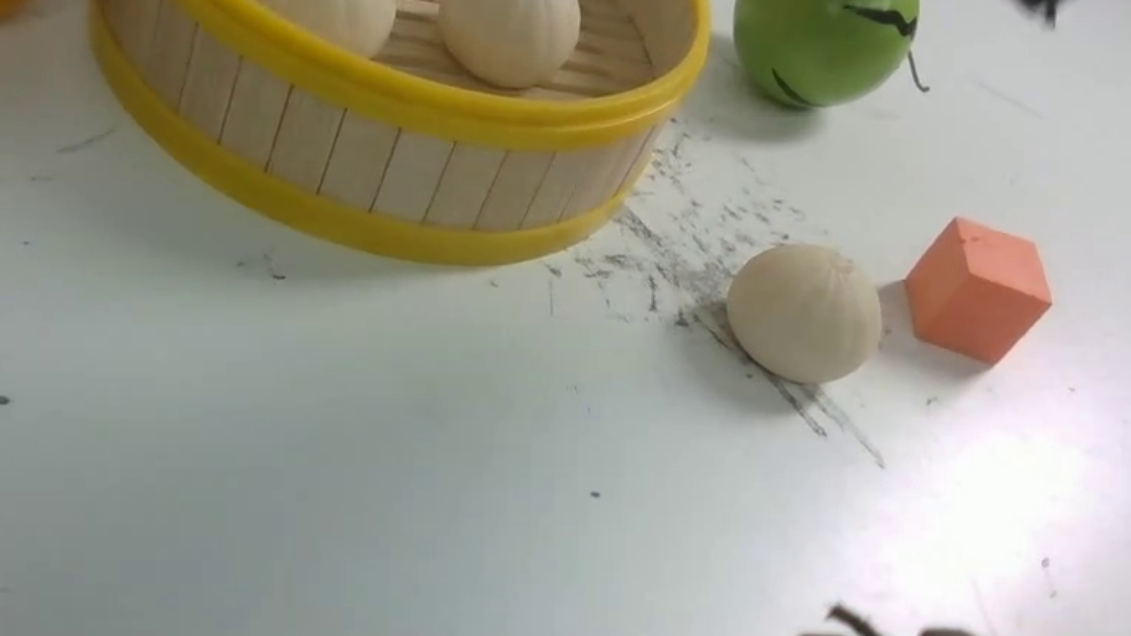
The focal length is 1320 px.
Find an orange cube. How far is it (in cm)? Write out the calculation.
Location: (976, 279)
Endpoints: (913, 268), (1041, 313)
Span in pixels = √((1041 − 913)² + (313 − 268)²) = 136 px
True span ≈ 4.9 cm
Distance = focal length × true span ÷ span in pixels = 1320 × 4.9 ÷ 136 = 47.6 cm
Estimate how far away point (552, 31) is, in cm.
47.4
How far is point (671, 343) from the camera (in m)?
0.47
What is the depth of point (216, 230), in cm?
43.6
